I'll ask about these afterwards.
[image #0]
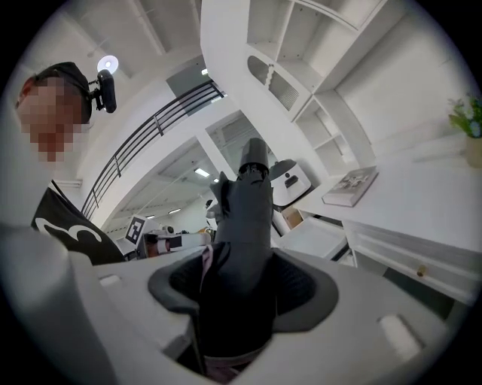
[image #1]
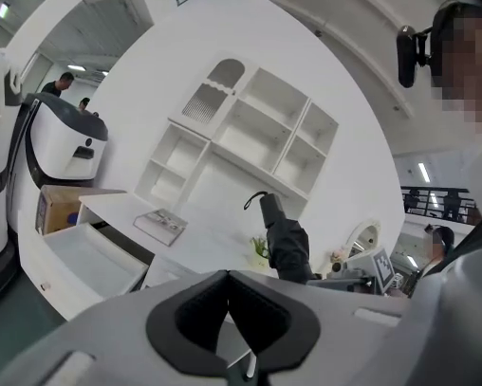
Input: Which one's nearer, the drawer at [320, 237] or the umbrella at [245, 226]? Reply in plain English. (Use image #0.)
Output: Comparing how far the drawer at [320, 237] and the umbrella at [245, 226] are from the camera, the nearer is the umbrella.
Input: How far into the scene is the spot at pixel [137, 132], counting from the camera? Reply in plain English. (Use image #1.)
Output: The spot at pixel [137, 132] has a depth from the camera of 973 millimeters.
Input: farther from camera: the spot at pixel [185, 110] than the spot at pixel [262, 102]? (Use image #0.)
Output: yep
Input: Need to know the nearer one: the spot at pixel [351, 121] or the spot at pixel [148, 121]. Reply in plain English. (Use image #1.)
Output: Between the spot at pixel [148, 121] and the spot at pixel [351, 121], the nearer to the camera turns out to be the spot at pixel [148, 121].
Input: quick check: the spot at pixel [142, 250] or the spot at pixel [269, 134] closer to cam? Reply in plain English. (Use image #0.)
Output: Between the spot at pixel [142, 250] and the spot at pixel [269, 134], the one closer to the camera is the spot at pixel [142, 250].
